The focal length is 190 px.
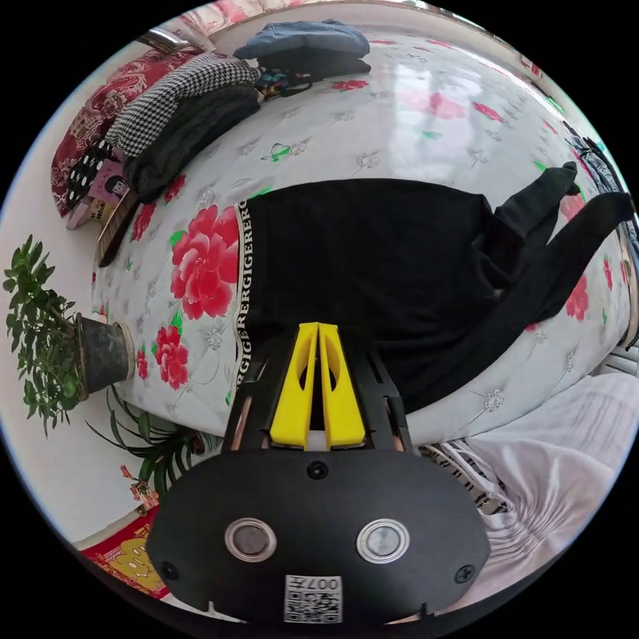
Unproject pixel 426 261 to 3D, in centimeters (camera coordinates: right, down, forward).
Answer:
(13.2, -7.9, 20.7)

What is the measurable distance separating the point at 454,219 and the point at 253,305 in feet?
1.034

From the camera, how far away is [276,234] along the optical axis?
25.3 cm

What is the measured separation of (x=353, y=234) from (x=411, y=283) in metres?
0.098

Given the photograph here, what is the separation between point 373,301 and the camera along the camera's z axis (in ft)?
0.733

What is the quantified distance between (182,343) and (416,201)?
0.482 meters

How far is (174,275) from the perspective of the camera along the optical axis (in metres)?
0.323

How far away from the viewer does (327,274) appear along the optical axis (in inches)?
9.37

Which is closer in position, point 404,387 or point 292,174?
point 404,387

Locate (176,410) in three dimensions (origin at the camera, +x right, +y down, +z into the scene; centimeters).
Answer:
(-34.8, 20.6, 33.8)

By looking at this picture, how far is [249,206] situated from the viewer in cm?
26.8

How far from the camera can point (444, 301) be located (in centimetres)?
20.2

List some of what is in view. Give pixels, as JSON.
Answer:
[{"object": "bed", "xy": [400, 106]}]

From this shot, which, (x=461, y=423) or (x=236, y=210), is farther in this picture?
(x=236, y=210)

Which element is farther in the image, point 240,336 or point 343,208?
point 240,336

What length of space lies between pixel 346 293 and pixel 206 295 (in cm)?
24.8

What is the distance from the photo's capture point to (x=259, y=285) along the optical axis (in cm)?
26.5

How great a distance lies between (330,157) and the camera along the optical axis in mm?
239
